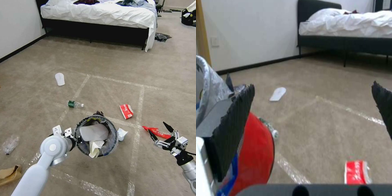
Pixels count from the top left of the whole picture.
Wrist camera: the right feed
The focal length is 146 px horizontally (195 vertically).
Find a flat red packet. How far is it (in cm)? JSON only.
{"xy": [356, 171], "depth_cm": 54.5}
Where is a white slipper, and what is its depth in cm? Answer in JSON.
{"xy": [277, 94], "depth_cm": 130.3}
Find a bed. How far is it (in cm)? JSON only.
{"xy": [373, 27], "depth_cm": 174.4}
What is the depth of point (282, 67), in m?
2.19
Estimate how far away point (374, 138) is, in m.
0.76
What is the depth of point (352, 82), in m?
1.53
